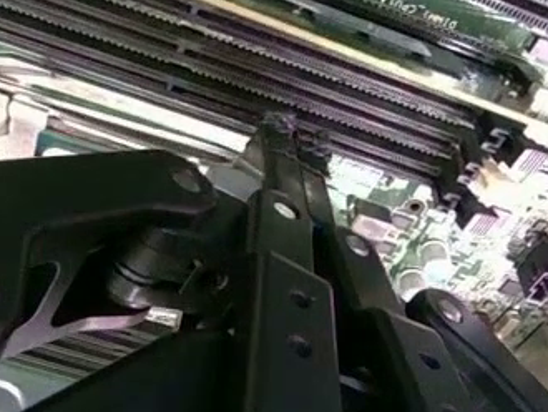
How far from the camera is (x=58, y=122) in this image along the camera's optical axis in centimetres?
16.1

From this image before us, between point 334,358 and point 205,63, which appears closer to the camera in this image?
point 334,358

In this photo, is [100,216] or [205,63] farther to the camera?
[205,63]

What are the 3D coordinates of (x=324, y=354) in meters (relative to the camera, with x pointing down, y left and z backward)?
(0.018, -0.006, -0.083)

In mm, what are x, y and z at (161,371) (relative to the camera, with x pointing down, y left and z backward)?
(19, 13, -77)

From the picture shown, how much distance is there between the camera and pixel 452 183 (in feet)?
0.535

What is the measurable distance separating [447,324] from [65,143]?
103 millimetres

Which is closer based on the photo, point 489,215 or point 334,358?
point 334,358

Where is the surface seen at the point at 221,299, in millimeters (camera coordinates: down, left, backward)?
(14, 8, -102)

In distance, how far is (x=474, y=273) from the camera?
19.6 centimetres

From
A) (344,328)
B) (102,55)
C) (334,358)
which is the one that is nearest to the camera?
(334,358)

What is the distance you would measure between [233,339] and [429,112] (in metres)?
0.096

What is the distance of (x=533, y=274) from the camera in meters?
0.187

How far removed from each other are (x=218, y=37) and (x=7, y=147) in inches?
2.45

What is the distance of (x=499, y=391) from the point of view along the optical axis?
10.5 cm

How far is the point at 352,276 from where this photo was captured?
0.369 ft

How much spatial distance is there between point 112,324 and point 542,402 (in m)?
0.069

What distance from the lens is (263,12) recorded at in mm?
117

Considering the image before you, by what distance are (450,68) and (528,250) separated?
0.257 feet

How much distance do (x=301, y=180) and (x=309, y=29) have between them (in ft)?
0.101

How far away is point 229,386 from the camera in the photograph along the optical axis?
0.249 ft

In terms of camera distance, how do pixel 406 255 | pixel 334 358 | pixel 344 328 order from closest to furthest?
pixel 334 358 < pixel 344 328 < pixel 406 255

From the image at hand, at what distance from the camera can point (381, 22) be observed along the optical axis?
0.469ft
